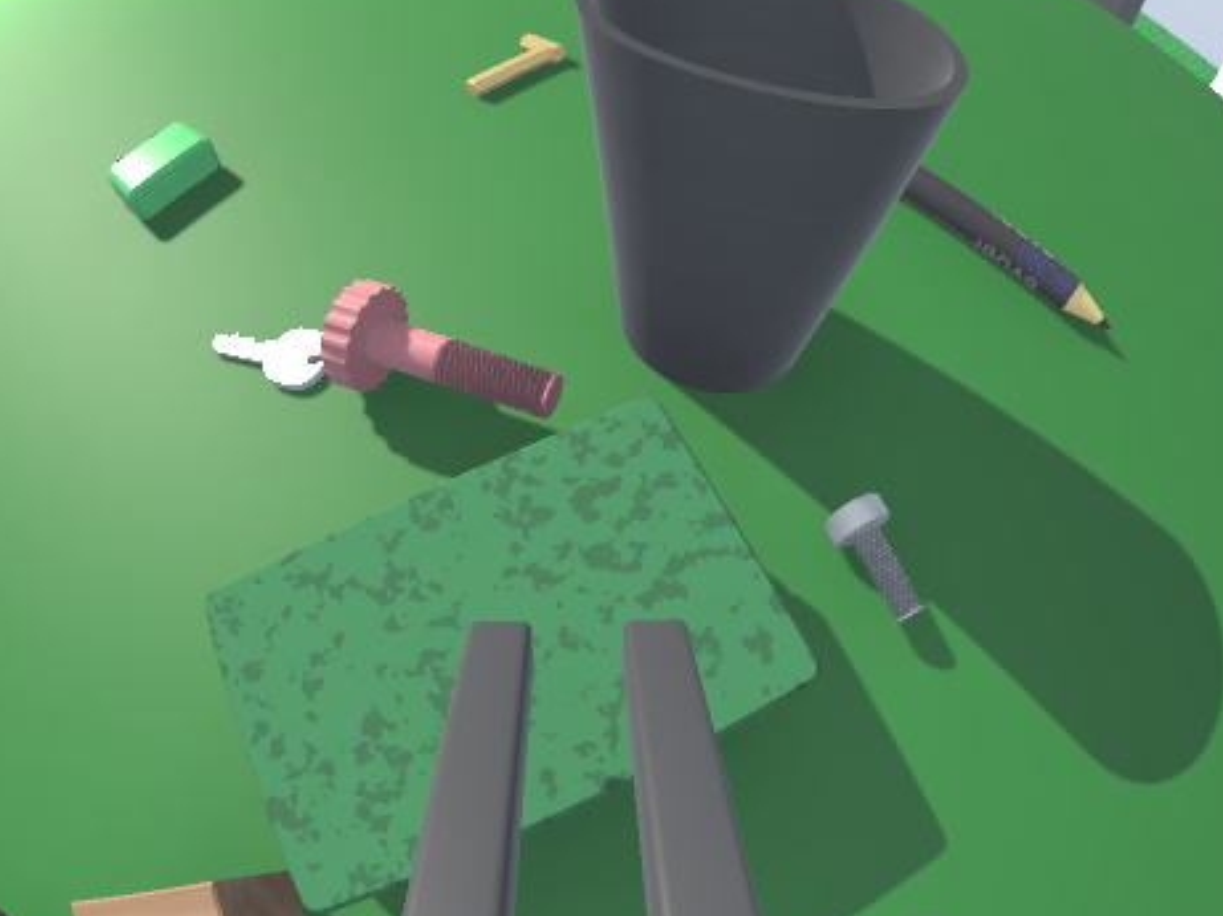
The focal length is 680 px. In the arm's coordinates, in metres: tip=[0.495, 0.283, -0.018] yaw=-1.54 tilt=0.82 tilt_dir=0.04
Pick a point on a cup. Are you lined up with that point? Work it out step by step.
Cup: at (749, 160)
Going straight down, the gripper lands at: (578, 666)
Error right in the image ~ 0.029 m
Error up in the image ~ 0.069 m
Image right, in the arm's axes = (cos(yaw), sin(yaw)) = (cos(-1.54), sin(-1.54)) = (0.031, -1.000)
Image up, in the arm's axes = (-sin(yaw), cos(yaw)) = (1.000, 0.031)
Move = error right * image right + error up * image up = 0.029 * (0.031, -1.000) + 0.069 * (1.000, 0.031) = (0.070, -0.027) m
New position = tip + move = (0.495, 0.283) + (0.070, -0.027) = (0.565, 0.256) m
Distance to move = sqrt(0.070**2 + (-0.027)**2) = 0.075 m
Lined up (within 0.02 m)? 0.075 >= 0.02, so no
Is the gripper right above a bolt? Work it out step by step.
Bolt: at (874, 550)
Going straight down, the gripper lands at: (578, 666)
Error right in the image ~ 0.068 m
Error up in the image ~ 0.028 m
Image right, in the arm's axes = (cos(yaw), sin(yaw)) = (cos(-1.54), sin(-1.54)) = (0.031, -1.000)
Image up, in the arm's axes = (-sin(yaw), cos(yaw)) = (1.000, 0.031)
Move = error right * image right + error up * image up = 0.068 * (0.031, -1.000) + 0.028 * (1.000, 0.031) = (0.030, -0.067) m
New position = tip + move = (0.495, 0.283) + (0.030, -0.067) = (0.525, 0.216) m
Distance to move = sqrt(0.030**2 + (-0.067)**2) = 0.073 m
Lined up (within 0.02 m)? 0.073 >= 0.02, so no
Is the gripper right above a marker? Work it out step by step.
Marker: at (1004, 242)
Going straight down, the gripper lands at: (578, 666)
Error right in the image ~ 0.147 m
Error up in the image ~ 0.139 m
Image right, in the arm's axes = (cos(yaw), sin(yaw)) = (cos(-1.54), sin(-1.54)) = (0.031, -1.000)
Image up, in the arm's axes = (-sin(yaw), cos(yaw)) = (1.000, 0.031)
Move = error right * image right + error up * image up = 0.147 * (0.031, -1.000) + 0.139 * (1.000, 0.031) = (0.144, -0.143) m
New position = tip + move = (0.495, 0.283) + (0.144, -0.143) = (0.639, 0.140) m
Distance to move = sqrt(0.144**2 + (-0.143)**2) = 0.203 m
Lined up (within 0.02 m)? 0.203 >= 0.02, so no
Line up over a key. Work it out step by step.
Key: at (279, 357)
Going straight down, the gripper lands at: (578, 666)
Error right in the image ~ -0.085 m
Error up in the image ~ 0.093 m
Image right, in the arm's axes = (cos(yaw), sin(yaw)) = (cos(-1.54), sin(-1.54)) = (0.031, -1.000)
Image up, in the arm's axes = (-sin(yaw), cos(yaw)) = (1.000, 0.031)
Move = error right * image right + error up * image up = -0.085 * (0.031, -1.000) + 0.093 * (1.000, 0.031) = (0.090, 0.088) m
New position = tip + move = (0.495, 0.283) + (0.090, 0.088) = (0.585, 0.371) m
Distance to move = sqrt(0.090**2 + 0.088**2) = 0.126 m
Lined up before the move (within 0.02 m)? 0.126 >= 0.02, so no
